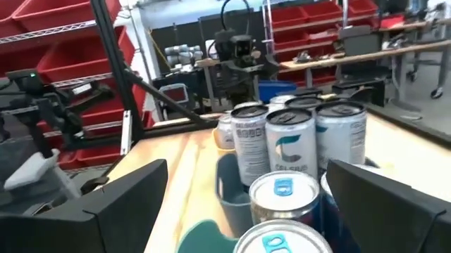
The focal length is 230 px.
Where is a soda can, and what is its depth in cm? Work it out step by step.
Pixel: (290, 121)
Opposite edges: (267, 145), (315, 142)
Span in the image = √((315 - 267)² + (145 - 142)²) = 48 px
Real span ≈ 5.3 cm
Distance from the camera = focal length · real span / span in the image = 230 · 5.3 / 48 = 25.4 cm
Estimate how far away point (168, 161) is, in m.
0.584
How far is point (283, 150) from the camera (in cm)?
25.7
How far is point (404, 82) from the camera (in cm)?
271.7
